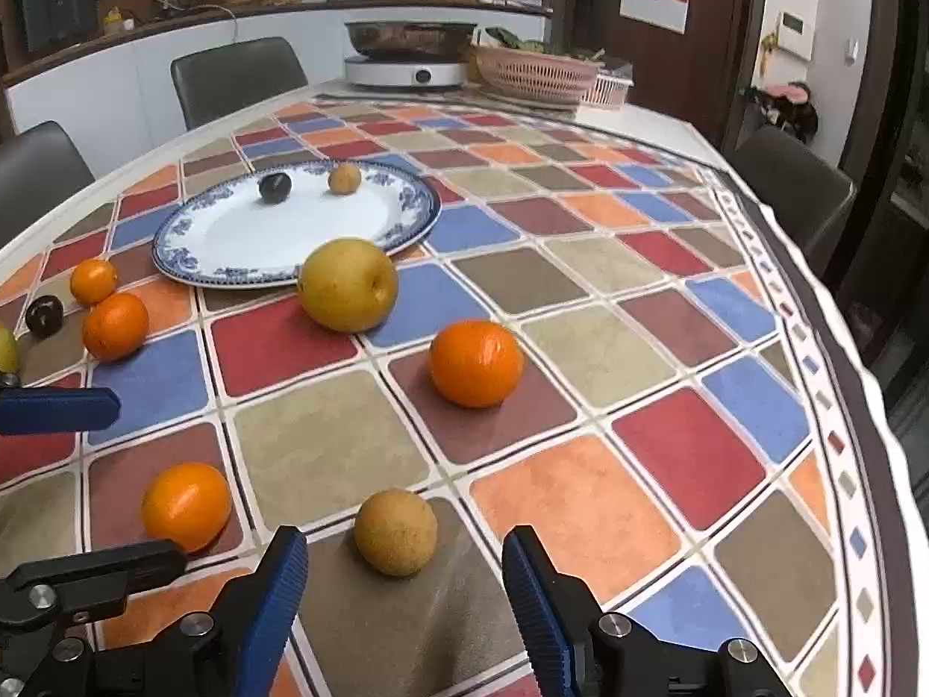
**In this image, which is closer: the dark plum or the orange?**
the orange

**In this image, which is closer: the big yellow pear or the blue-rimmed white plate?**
the big yellow pear

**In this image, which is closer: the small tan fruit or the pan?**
the small tan fruit

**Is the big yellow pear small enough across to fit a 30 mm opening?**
nope

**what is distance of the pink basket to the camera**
583 mm

